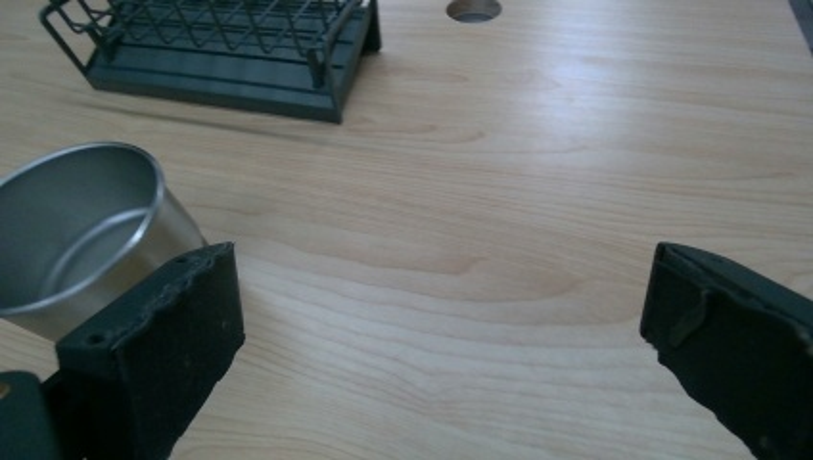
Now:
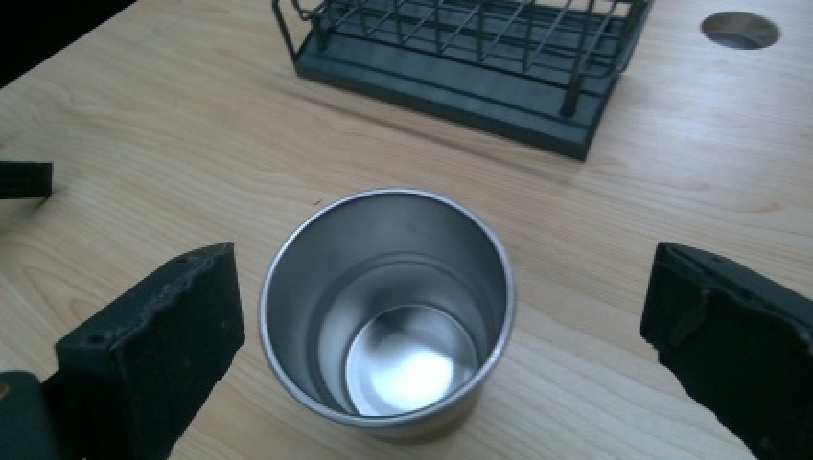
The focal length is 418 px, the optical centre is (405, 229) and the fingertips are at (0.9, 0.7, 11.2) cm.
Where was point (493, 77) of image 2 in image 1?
[261, 65]
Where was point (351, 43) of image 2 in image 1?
[138, 51]
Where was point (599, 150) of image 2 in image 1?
[353, 113]
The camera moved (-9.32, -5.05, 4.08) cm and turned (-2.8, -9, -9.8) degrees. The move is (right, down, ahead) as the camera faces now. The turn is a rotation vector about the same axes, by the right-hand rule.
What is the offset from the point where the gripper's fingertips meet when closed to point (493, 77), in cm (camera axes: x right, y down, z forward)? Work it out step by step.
Same point in image 1: (261, 65)
Lens distortion: small
Corrected for the turn = (261, 65) rotated by (2.8, 9, 9.8) degrees = (359, 31)
Parallax in x = 359 - 493 = -134 px
Pixels from centre = 359 - 405 = -46 px
Depth = (focal length · move right - pixels from centre · move ahead) / parallax = (418 · (-9.32) - (-46) · 4.08) / (-134) = (-3895.76 - (-187.68)) / (-134) = -3708.08 / (-134) = 27.7 cm
Right of the camera = (x - centre x) · depth / focal length = (493 - 405) · 27.7 / 418 = 5.8 cm
Down from the camera = (y - centre y) · depth / focal length = (77 - 229) · 27.7 / 418 = -10.1 cm
From the fingertips = (right, down, depth) - fingertips = (5.8, -10.1, 27.7) - (0.9, 0.7, 11.2) = (4.9, -10.8, 16.5) cm
Between the fingers? no
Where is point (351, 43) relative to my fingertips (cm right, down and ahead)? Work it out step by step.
Same point in image 1: (138, 51)
Lens distortion: small
Corrected for the turn = (138, 51) rotated by (2.8, 9, 9.8) degrees = (250, 6)
Parallax in x = 250 - 351 = -101 px
Pixels from centre = 250 - 405 = -155 px
Depth = (focal length · move right - pixels from centre · move ahead) / parallax = (418 · (-9.32) - (-155) · 4.08) / (-101) = (-3895.76 - (-632.4)) / (-101) = -3263.36 / (-101) = 32.3 cm
Right of the camera = (x - centre x) · depth / focal length = (351 - 405) · 32.3 / 418 = -4.2 cm
Down from the camera = (y - centre y) · depth / focal length = (43 - 229) · 32.3 / 418 = -14.4 cm
From the fingertips = (right, down, depth) - fingertips = (-4.2, -14.4, 32.3) - (0.9, 0.7, 11.2) = (-5.1, -15.1, 21.1) cm
Between the fingers? no
